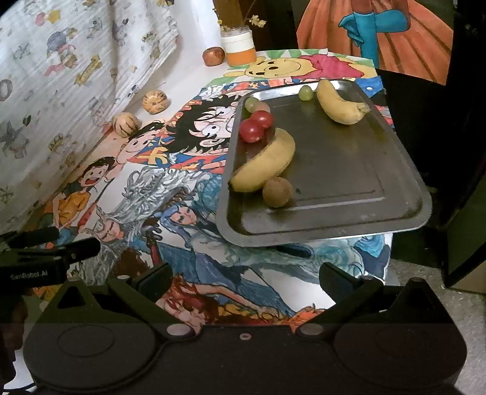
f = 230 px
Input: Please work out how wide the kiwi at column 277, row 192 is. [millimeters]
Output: roughly 29 millimeters
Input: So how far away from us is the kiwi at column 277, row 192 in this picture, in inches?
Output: roughly 7.9 inches
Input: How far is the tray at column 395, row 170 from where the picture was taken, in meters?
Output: roughly 0.200 meters
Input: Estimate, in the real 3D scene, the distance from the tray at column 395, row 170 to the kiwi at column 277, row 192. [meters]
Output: roughly 0.132 meters
